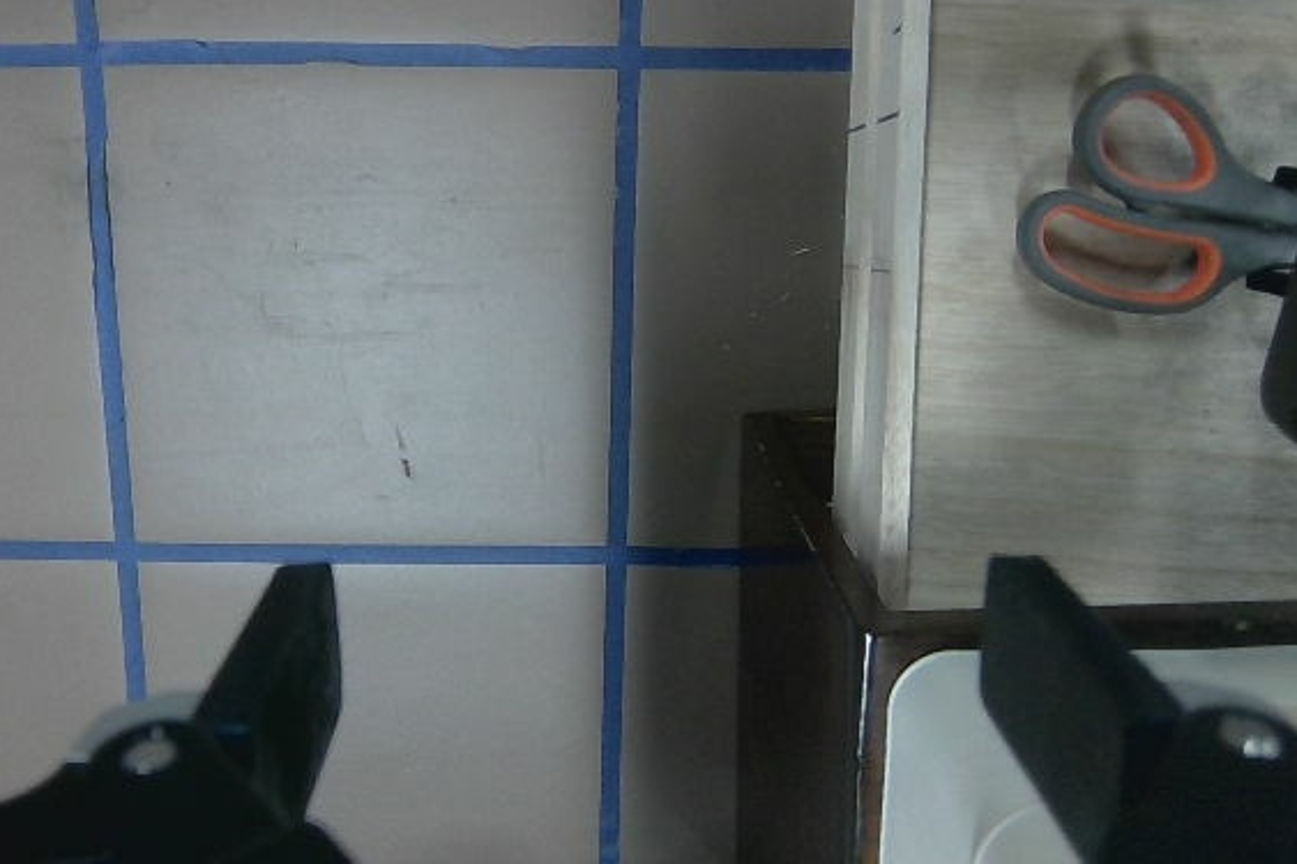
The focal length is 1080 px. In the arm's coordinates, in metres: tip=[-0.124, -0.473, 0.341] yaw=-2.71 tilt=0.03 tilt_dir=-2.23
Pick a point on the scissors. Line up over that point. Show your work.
Scissors: at (1201, 229)
Going straight down, the gripper lands at: (608, 247)
Offset right in the picture ~ 0.201 m
Offset up in the picture ~ 0.021 m
Picture right, in the arm's axes = (cos(yaw), sin(yaw)) = (cos(-2.71), sin(-2.71)) = (-0.908, -0.418)
Picture up, in the arm's axes = (-sin(yaw), cos(yaw)) = (0.418, -0.908)
Move = offset right * picture right + offset up * picture up = 0.201 * (-0.908, -0.418) + 0.021 * (0.418, -0.908) = (-0.174, -0.103) m
Goal = tip + move = (-0.124, -0.473) + (-0.174, -0.103) = (-0.298, -0.576) m
Distance to move = sqrt((-0.174)**2 + (-0.103)**2) = 0.202 m
Lined up to begin with (within 0.02 m)? 0.202 >= 0.02, so no
